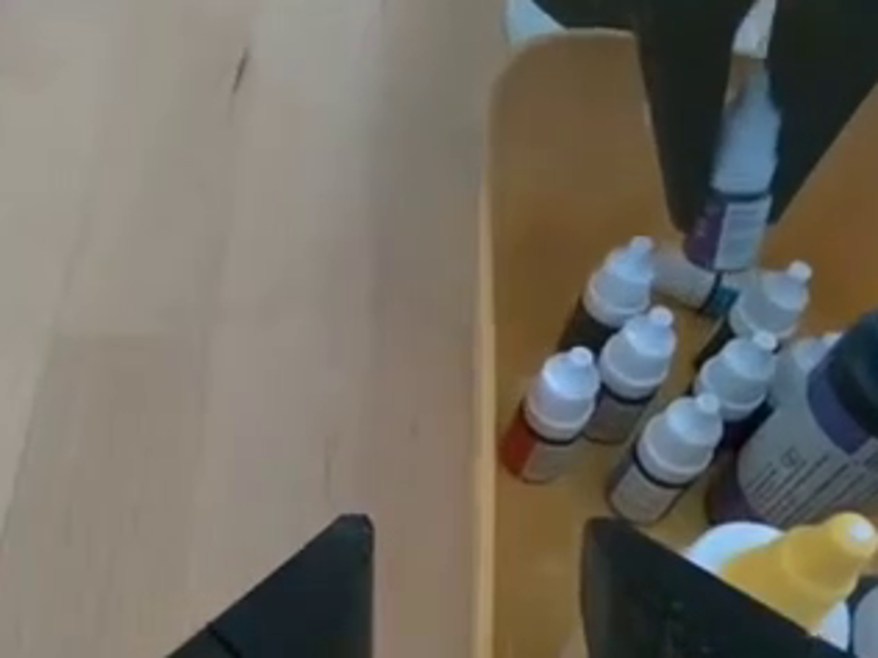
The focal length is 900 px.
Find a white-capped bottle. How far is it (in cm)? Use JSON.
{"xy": [662, 465], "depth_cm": 22.6}
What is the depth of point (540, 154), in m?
0.250
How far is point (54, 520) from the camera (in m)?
0.228
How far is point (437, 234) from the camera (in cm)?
30.1
